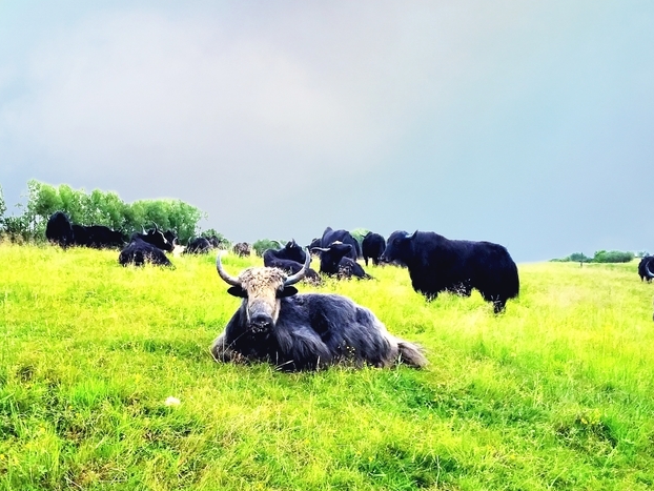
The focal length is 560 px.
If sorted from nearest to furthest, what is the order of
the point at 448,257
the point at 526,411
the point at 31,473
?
the point at 31,473 → the point at 526,411 → the point at 448,257

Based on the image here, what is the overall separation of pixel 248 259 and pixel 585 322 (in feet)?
50.8

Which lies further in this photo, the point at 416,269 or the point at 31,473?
the point at 416,269

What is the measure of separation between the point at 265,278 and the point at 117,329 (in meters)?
2.27

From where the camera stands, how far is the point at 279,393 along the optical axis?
6.35m

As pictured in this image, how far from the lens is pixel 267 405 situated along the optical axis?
5.90 m

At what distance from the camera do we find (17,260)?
14343 millimetres

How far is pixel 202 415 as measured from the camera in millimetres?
5218

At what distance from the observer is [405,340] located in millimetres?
9702

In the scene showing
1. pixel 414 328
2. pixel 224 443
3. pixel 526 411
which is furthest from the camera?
pixel 414 328

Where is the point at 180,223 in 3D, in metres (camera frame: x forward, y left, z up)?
(62.79, 16.82, 2.45)

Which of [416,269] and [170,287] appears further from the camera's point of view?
[416,269]

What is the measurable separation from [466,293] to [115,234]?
18189 mm

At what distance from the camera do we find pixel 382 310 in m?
11.8

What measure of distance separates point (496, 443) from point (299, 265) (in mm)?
12403

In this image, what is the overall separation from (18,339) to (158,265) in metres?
10.1

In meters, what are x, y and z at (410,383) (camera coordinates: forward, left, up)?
(7.43, -1.07, -1.81)

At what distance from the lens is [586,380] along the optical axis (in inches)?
332

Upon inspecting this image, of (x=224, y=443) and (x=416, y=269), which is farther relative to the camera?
(x=416, y=269)

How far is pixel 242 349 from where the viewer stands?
753 cm

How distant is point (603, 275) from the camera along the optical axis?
3825cm

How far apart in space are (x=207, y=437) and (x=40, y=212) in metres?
52.7

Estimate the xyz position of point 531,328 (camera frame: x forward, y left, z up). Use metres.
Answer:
(11.85, -4.04, -1.71)
